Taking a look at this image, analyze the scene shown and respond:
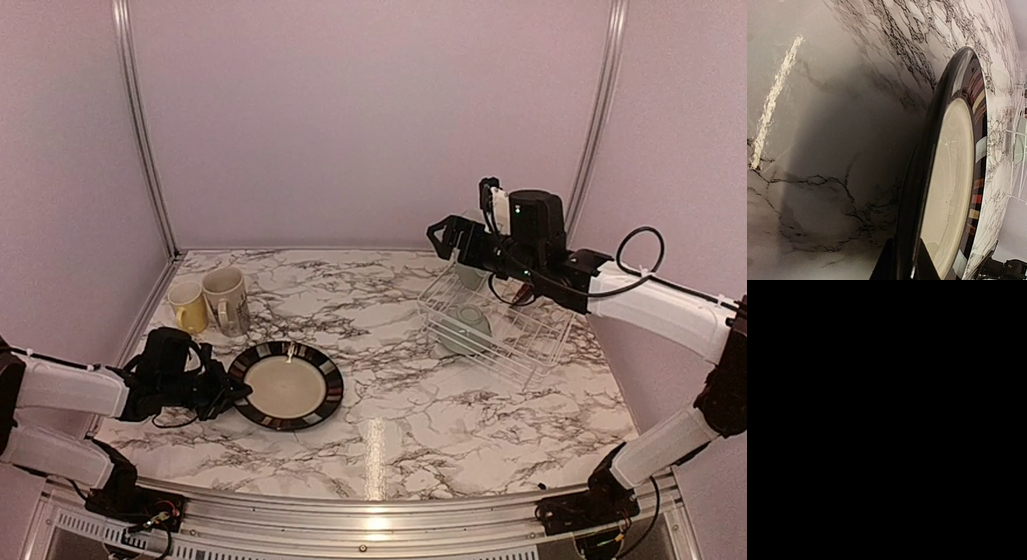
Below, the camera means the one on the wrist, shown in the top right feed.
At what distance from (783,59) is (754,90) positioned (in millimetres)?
17

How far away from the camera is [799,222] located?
0.082 m

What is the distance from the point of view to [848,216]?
0.338 ft

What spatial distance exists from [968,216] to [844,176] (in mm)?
167

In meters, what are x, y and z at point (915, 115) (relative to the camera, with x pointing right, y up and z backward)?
(0.020, 0.017, -0.136)

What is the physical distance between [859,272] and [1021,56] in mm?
814

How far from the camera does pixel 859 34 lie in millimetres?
93

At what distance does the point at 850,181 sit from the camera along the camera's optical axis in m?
0.102

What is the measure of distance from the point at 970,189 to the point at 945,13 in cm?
18.4

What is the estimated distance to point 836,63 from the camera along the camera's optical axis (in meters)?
0.087

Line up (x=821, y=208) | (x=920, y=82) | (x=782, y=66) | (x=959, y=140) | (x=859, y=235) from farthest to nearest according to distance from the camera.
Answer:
(x=959, y=140) > (x=920, y=82) > (x=859, y=235) > (x=821, y=208) > (x=782, y=66)

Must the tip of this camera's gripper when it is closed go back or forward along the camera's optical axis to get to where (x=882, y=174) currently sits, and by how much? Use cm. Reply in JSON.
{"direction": "forward", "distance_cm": 2.7}

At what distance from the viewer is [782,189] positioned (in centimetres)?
7.6

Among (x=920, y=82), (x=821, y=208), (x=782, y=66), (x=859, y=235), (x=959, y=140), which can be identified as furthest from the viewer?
(x=959, y=140)

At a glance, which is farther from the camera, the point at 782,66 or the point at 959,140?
the point at 959,140

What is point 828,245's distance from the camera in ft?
0.309

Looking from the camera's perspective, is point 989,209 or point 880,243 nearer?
point 880,243

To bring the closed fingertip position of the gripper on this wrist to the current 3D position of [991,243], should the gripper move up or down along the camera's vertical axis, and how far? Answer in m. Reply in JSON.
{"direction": "down", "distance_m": 0.303}

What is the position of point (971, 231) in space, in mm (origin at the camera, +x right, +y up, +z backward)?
(98, -109, -201)

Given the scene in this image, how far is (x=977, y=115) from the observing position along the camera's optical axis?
6.97 inches

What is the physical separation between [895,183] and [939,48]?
11.6 cm

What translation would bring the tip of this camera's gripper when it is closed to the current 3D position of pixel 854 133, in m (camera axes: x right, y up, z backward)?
(-0.026, 0.058, -0.010)

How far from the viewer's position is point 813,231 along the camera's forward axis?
0.288 feet

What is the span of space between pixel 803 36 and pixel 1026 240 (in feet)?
3.065

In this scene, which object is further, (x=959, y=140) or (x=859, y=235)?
(x=959, y=140)

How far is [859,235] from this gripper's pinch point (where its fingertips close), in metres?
0.033

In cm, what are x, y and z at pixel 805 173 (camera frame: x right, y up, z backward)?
(-3.7, -1.5, -8.3)
